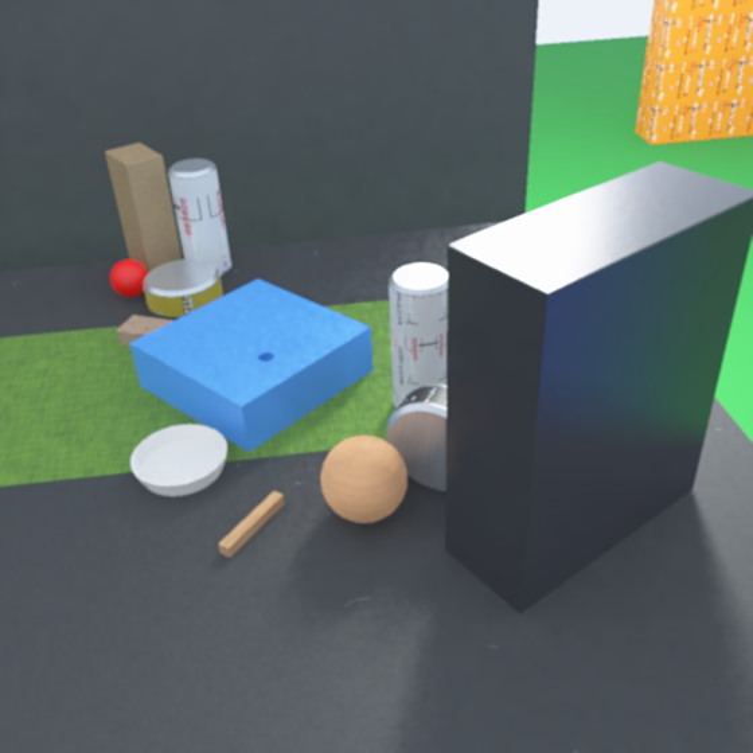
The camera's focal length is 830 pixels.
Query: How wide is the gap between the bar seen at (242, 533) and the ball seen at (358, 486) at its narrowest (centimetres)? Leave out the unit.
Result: 3.8
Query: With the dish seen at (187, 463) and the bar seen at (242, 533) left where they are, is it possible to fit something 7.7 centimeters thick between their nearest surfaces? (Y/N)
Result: N.
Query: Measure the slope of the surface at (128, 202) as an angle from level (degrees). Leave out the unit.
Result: 89
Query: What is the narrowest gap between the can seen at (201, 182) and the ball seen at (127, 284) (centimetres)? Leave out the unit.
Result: 4.9
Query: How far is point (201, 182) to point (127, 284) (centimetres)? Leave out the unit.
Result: 14.3
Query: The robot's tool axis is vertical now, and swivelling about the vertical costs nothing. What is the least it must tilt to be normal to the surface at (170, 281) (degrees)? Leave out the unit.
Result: 0
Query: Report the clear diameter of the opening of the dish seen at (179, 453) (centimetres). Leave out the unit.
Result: 7.7
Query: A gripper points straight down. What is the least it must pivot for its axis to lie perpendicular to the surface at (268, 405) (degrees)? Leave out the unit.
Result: 90
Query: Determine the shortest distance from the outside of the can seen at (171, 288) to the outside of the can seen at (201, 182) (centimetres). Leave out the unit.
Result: 0.6
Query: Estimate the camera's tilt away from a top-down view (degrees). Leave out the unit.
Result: 55
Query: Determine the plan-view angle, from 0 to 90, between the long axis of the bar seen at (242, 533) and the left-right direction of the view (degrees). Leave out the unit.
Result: 58
